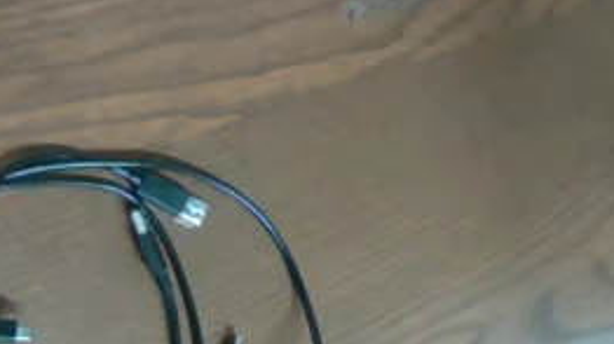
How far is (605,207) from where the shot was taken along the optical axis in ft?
1.935

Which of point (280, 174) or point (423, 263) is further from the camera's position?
point (423, 263)

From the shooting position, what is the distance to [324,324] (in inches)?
17.13

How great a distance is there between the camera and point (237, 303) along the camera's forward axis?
0.408 meters

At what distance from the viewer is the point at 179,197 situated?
39.7 cm

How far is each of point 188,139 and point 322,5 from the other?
0.432ft

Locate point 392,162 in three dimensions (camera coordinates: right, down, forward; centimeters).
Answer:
(5.3, -0.6, 48.5)

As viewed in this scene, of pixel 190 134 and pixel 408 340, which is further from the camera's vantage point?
pixel 408 340

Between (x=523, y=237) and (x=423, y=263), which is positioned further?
(x=523, y=237)

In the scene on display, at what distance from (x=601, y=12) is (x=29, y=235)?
0.489 m

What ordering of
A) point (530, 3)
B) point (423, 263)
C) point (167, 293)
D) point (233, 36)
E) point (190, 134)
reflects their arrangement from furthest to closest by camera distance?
point (530, 3) → point (423, 263) → point (233, 36) → point (190, 134) → point (167, 293)

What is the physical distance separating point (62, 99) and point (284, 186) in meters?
0.134

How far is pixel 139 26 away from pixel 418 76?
194 mm

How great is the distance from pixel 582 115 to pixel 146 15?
352 mm

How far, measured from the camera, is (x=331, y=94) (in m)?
0.469

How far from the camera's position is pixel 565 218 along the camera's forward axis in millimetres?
563

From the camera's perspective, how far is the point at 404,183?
1.597ft

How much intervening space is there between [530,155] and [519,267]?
8.4 cm

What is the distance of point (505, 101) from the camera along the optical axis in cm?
55.1

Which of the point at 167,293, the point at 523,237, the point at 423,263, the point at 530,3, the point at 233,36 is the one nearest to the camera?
the point at 167,293

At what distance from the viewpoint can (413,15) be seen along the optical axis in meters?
0.519

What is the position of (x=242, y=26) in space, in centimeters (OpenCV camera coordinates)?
(-3.8, -8.4, 44.4)

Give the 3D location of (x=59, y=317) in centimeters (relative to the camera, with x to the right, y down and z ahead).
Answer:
(-11.8, 6.9, 35.5)
